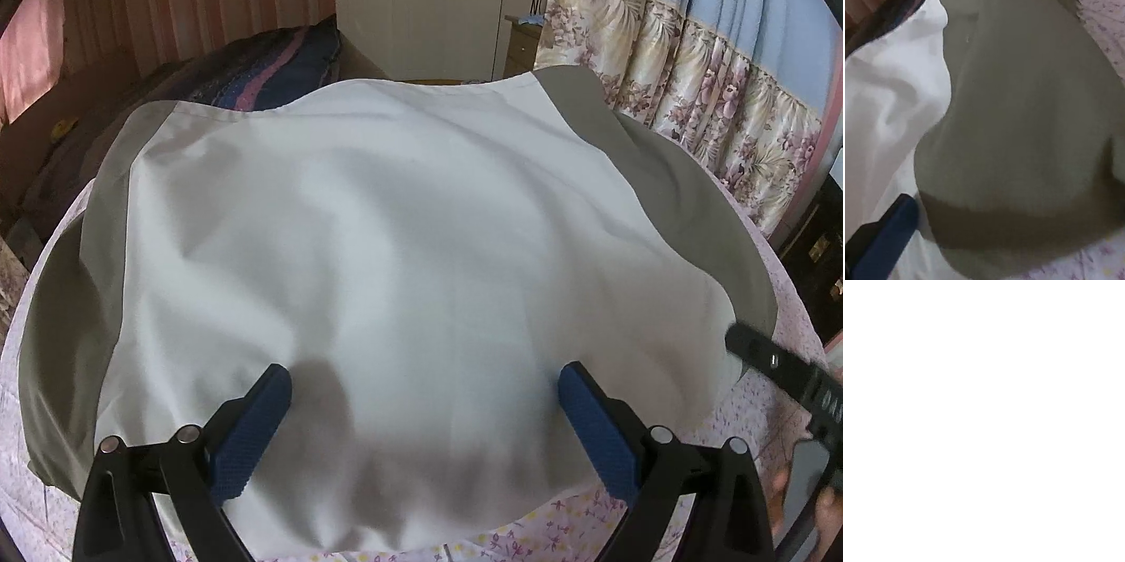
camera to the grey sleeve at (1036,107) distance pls roughly 10.5 centimeters
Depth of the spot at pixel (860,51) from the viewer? roughly 34.9 centimeters
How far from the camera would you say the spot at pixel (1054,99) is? roughly 10.3 centimeters
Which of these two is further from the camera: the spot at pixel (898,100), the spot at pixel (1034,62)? the spot at pixel (898,100)
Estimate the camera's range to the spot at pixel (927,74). roughly 20.7 centimeters
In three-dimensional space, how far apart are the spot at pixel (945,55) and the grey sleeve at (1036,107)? roughly 12.0 centimeters
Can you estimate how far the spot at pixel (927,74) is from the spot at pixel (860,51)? roughly 20.8 centimeters
